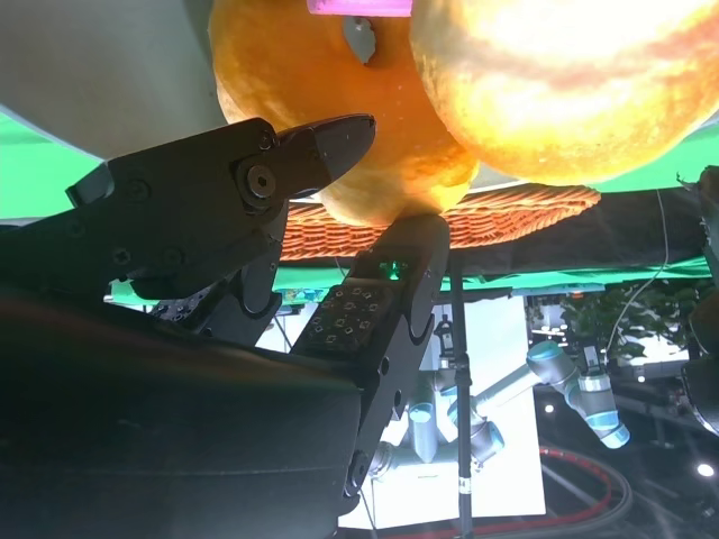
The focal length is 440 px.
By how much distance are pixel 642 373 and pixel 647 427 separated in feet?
1.703

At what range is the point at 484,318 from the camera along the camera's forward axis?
1749mm

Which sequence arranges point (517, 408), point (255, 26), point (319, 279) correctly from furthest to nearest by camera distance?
point (517, 408)
point (319, 279)
point (255, 26)

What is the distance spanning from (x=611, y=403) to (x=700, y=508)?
336.4cm

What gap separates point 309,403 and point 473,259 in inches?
30.45

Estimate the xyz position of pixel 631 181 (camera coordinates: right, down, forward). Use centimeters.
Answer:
(32.3, -10.5, 52.2)

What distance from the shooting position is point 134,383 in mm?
66

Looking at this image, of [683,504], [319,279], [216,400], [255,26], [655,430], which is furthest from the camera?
[655,430]

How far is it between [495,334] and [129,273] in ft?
5.832

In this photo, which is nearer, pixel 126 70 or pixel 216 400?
pixel 216 400

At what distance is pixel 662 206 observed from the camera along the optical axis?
826mm

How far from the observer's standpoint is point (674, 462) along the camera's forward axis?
154.06 inches

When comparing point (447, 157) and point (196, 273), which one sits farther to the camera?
point (447, 157)

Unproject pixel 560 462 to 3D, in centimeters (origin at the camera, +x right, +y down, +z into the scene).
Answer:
(195.4, 193.5, 432.1)

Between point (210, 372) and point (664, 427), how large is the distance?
205.12 inches

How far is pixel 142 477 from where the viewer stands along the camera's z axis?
0.066 metres

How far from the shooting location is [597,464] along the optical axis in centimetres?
421.5

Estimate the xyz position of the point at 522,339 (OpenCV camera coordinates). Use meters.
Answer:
(0.642, 0.289, 1.764)

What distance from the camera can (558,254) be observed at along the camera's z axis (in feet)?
2.721

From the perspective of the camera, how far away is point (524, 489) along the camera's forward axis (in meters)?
1.726

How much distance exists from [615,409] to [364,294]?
1125mm

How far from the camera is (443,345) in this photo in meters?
1.420

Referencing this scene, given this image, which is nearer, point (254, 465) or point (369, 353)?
point (254, 465)
